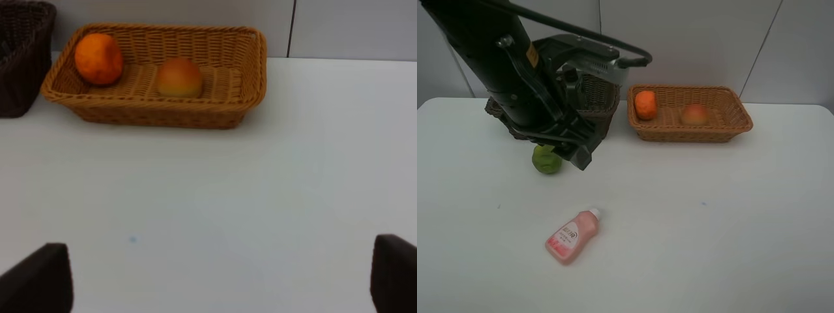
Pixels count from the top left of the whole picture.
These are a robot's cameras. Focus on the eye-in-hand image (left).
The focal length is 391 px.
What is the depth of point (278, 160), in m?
0.502
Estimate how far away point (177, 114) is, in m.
0.508
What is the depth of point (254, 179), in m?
0.482
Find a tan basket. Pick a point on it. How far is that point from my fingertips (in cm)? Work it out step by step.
Where the fingertips would meet: pixel (222, 260), depth: about 12.0 cm
Tan basket: pixel (163, 114), depth: about 51.2 cm
Forward = object depth - fingertip depth = 51.2 - 12.0 = 39.2 cm
Right of the fingertips: about -6.1 cm
Down from the fingertips: about -9.0 cm
Total distance = sqrt(forward^2 + right^2 + down^2) = sqrt(39.2^2 + (-6.1)^2 + (-9.0)^2) = 40.7 cm
